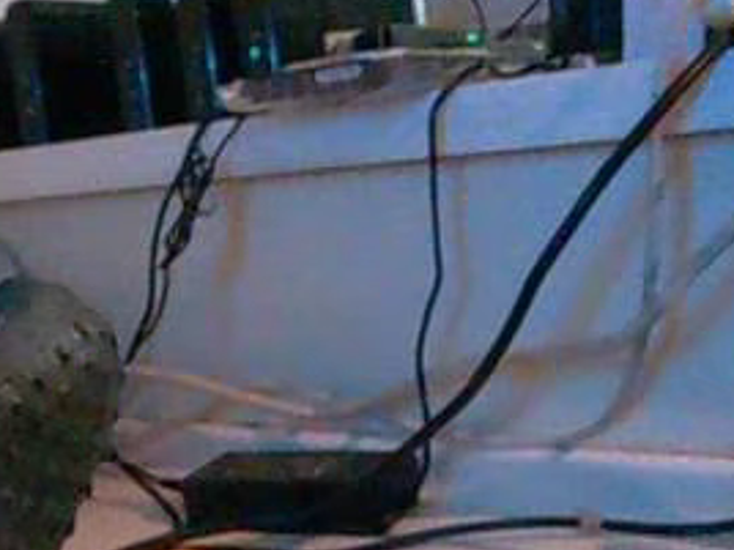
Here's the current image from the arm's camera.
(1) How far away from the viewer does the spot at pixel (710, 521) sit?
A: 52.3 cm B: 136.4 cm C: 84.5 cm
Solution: A
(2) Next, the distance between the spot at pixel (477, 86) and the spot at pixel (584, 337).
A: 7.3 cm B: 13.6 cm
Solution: B
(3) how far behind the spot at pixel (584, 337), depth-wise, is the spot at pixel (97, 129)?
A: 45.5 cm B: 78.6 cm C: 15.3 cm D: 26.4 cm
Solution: D
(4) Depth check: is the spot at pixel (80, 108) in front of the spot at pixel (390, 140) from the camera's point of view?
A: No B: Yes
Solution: A
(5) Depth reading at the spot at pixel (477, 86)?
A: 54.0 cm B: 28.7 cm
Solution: A
